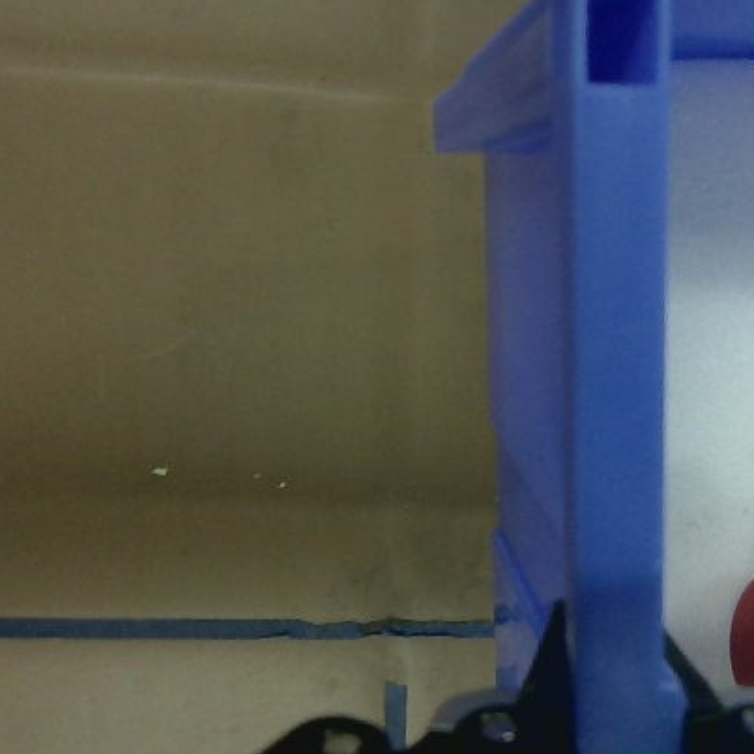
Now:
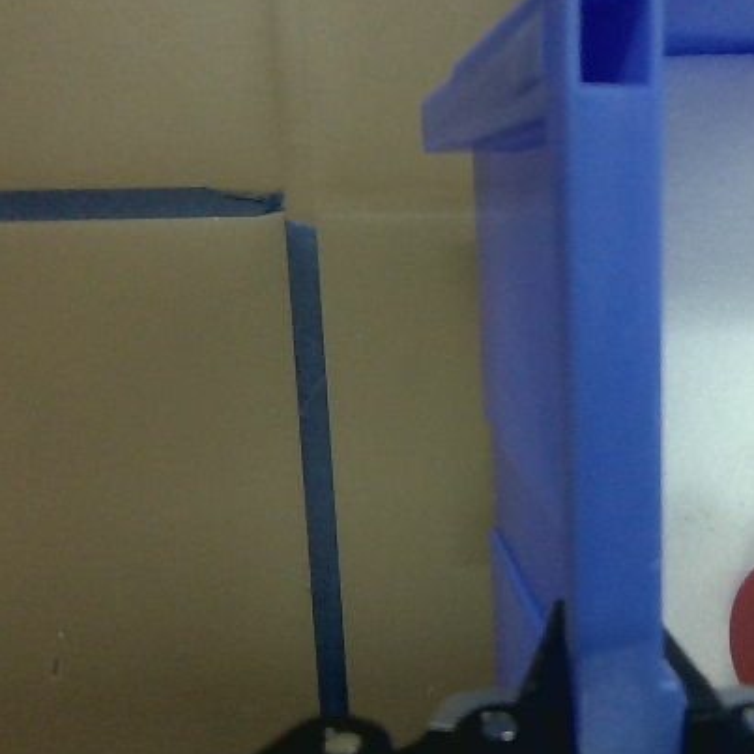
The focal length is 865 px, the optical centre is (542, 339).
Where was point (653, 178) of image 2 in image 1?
moved
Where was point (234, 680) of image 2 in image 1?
out of view
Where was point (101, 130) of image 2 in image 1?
out of view
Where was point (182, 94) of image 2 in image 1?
out of view
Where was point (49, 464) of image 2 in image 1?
out of view
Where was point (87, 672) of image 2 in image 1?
out of view
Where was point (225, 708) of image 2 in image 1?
out of view
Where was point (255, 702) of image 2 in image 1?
out of view
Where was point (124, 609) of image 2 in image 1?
out of view
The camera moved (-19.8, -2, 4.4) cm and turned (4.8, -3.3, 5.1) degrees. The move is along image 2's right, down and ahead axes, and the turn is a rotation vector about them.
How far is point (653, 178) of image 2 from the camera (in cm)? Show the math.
In image 1: it moved, so can't triangulate
Estimated depth ~ 10.7 cm
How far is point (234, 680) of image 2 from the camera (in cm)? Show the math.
In image 1: out of view, so can't triangulate
Estimated depth ~ 31.2 cm
